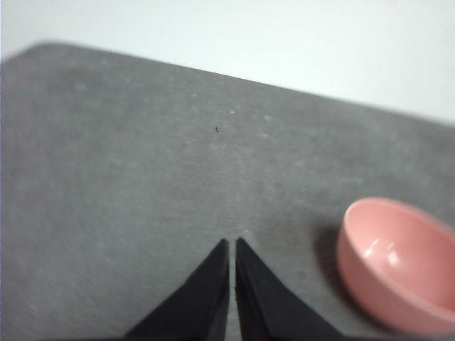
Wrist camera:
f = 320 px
How far is the red bowl at 398,263 from the end effector fingertips (m)? -> 0.25 metres
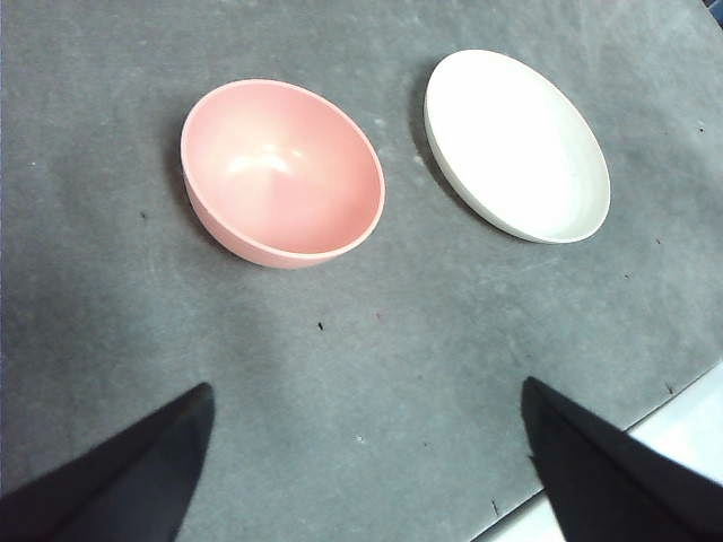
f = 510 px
How far is the bowl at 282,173 from the end effector fingertips (m)? -> 0.25 metres
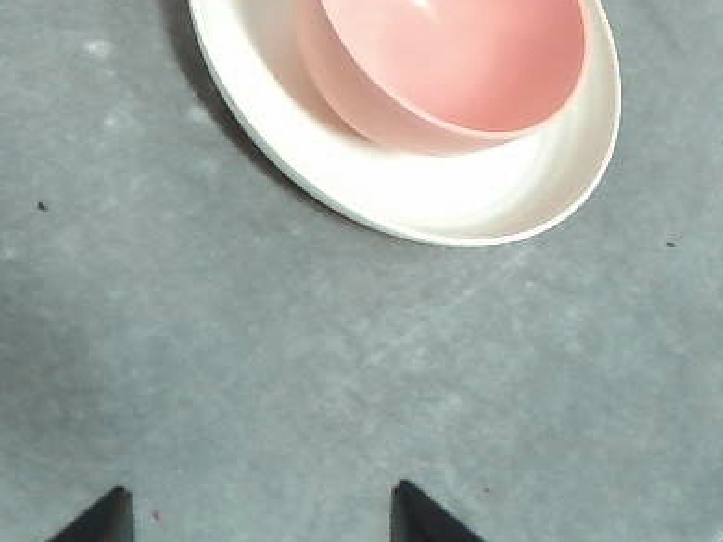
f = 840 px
How far is the plate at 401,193 from the end effector fingertips (m)? -> 0.24 metres
